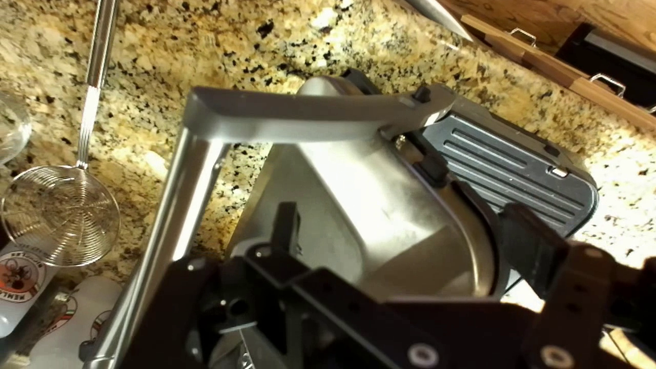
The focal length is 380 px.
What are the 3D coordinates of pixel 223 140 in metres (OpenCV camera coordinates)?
(-0.040, -0.017, 0.139)

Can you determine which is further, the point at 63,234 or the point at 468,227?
the point at 63,234

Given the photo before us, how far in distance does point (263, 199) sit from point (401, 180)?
0.465 ft

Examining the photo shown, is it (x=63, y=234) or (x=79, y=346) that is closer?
(x=79, y=346)

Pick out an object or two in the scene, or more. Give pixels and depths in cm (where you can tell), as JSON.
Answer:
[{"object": "shiny handle", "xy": [182, 199], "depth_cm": 15.6}, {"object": "ridged bottom plate", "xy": [505, 163], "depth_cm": 40.0}, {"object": "wire strainer", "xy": [62, 214]}, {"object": "grey lid", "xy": [325, 221], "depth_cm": 27.0}]

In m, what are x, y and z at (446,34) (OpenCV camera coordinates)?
(0.128, -0.166, 0.414)

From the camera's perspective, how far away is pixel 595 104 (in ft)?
1.54

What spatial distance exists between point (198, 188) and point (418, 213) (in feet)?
0.42

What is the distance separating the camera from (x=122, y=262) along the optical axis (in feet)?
1.95

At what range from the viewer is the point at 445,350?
0.07 m

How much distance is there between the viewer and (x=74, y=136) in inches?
18.38

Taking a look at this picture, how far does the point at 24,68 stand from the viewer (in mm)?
418

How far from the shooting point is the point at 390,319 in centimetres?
7.8

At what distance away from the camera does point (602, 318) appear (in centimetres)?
8.3

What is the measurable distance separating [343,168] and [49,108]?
397 mm

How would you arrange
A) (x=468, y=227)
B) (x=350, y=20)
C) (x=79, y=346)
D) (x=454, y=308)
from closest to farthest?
1. (x=454, y=308)
2. (x=468, y=227)
3. (x=350, y=20)
4. (x=79, y=346)

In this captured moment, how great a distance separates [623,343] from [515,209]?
2.464 feet

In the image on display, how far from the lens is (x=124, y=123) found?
1.499 feet
